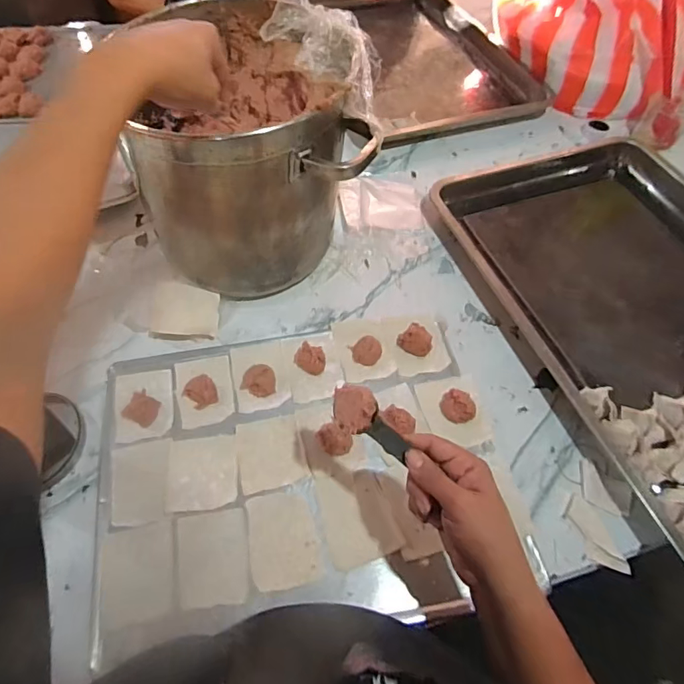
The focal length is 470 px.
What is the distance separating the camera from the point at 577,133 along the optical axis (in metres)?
0.909

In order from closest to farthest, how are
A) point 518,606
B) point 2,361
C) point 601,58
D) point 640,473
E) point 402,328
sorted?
point 2,361, point 518,606, point 640,473, point 402,328, point 601,58

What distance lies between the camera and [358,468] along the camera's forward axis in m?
0.572

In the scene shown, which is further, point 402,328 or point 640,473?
point 402,328

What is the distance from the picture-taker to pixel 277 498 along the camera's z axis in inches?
21.73

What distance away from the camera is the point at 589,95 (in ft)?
2.959

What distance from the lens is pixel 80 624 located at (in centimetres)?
47.9

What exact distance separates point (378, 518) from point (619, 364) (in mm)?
378

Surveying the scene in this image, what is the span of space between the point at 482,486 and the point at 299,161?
345 mm

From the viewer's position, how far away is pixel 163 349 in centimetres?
63.1

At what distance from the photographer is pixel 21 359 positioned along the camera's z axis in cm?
23.5

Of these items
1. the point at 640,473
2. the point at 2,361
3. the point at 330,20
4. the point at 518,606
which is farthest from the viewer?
the point at 640,473

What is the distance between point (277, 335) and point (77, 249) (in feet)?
1.308

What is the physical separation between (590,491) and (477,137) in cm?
61.7

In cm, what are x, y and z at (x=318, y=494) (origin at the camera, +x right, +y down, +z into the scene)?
(-3.2, 16.5, 55.7)

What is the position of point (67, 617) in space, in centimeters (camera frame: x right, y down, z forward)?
(-27.7, 26.9, 47.6)

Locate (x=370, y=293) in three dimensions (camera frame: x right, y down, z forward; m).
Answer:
(0.037, -0.076, 0.701)

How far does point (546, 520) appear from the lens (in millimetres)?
566

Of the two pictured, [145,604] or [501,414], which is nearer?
[145,604]

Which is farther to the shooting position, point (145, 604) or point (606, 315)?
point (606, 315)

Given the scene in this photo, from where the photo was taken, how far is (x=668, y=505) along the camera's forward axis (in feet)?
1.856

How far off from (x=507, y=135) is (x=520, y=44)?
0.698 ft

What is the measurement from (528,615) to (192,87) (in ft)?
1.479
